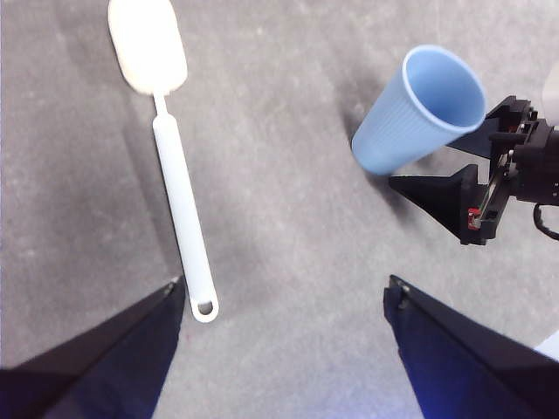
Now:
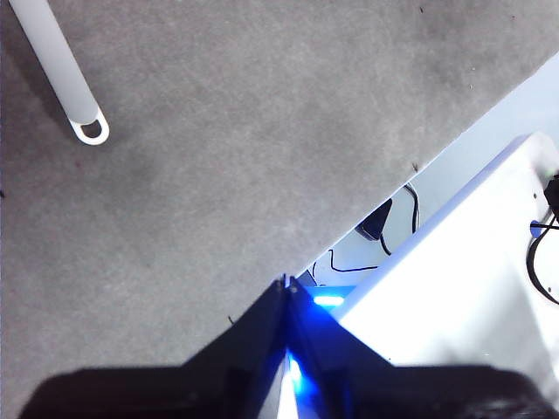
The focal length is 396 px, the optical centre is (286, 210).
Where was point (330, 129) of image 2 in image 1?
hidden
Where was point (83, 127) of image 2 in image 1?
[199, 305]
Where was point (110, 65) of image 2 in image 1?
[229, 256]
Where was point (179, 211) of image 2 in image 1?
[260, 391]
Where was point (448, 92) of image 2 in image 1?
[526, 299]
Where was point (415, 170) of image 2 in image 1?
hidden
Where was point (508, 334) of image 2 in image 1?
out of view
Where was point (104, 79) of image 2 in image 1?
[222, 267]
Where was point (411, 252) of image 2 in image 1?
out of view
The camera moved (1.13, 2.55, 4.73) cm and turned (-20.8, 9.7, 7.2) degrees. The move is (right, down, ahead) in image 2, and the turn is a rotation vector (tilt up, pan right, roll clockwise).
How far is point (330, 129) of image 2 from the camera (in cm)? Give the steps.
Match in image 1: hidden, so can't triangulate
Depth by eye ≈ 33.3 cm
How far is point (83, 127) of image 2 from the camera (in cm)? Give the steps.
Match in image 1: (199, 305)
Lens distortion: small
With the camera's turn undone = (199, 305) rotated by (20.8, -9.7, -7.2) degrees = (132, 175)
Disparity in x = 132 - 83 = 49 px
Pixels from centre = 132 - 286 = -154 px
Depth = (focal length × move right - pixels from centre × move ahead) / disparity = (396 × 1.13 - (-154) × 4.73) / 49 = (447.48 - (-728.42)) / 49 = 1175.9 / 49 = 24.0 cm
